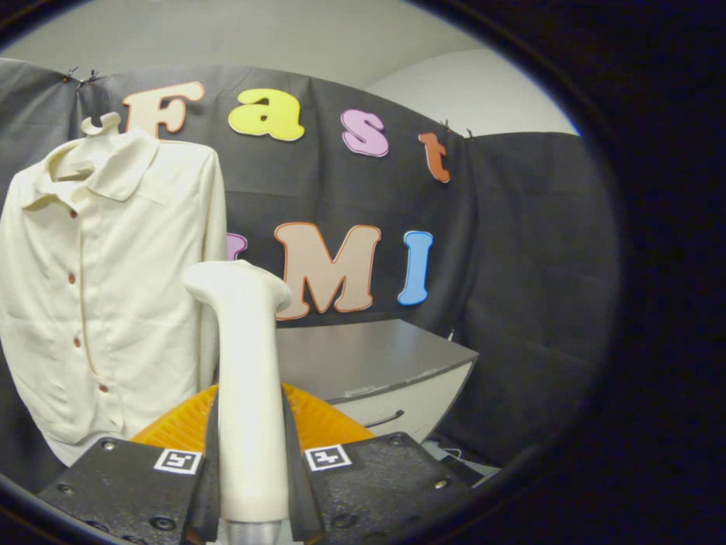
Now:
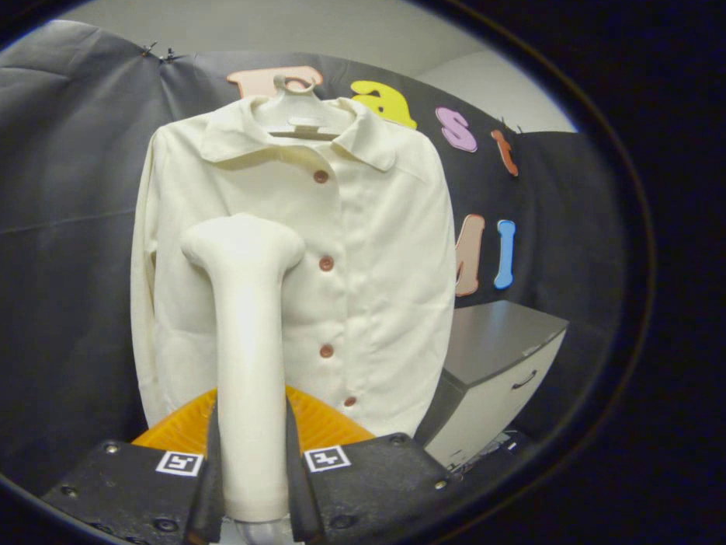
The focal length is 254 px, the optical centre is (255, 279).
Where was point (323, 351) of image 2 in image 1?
[74, 344]
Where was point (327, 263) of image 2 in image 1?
[71, 279]
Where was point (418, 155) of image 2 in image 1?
[172, 176]
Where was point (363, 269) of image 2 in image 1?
[95, 285]
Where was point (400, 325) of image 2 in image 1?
[127, 333]
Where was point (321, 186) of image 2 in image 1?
[74, 221]
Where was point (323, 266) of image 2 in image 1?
[70, 281]
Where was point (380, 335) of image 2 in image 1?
[112, 339]
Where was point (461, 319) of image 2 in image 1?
[306, 336]
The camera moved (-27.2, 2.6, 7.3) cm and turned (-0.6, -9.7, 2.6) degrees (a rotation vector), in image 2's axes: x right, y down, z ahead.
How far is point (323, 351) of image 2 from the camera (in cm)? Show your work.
Match in image 1: (74, 344)
Lens distortion: too large to triangulate
Depth by eye ≈ 25.2 cm
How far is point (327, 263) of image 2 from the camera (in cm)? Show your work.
Match in image 1: (71, 279)
Lens distortion: too large to triangulate
Depth by eye ≈ 24.9 cm
